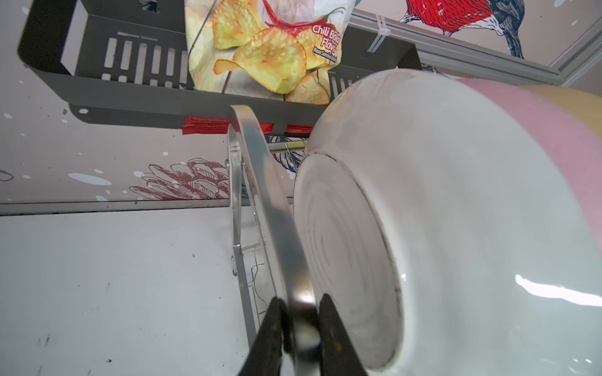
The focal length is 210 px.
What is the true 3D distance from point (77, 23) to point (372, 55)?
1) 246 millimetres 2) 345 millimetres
2) 345 millimetres
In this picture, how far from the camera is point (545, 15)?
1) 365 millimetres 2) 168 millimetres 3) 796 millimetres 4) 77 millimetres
1) 365 millimetres
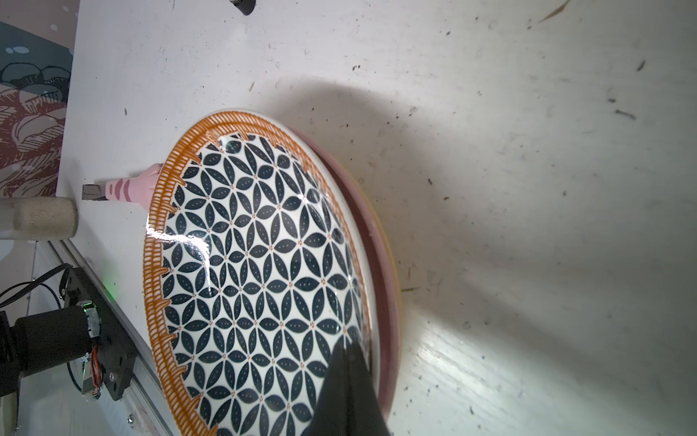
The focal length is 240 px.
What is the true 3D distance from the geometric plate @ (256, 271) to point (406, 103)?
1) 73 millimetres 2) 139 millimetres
2) 139 millimetres
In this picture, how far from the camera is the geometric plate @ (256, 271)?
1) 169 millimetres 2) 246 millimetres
1) 169 millimetres
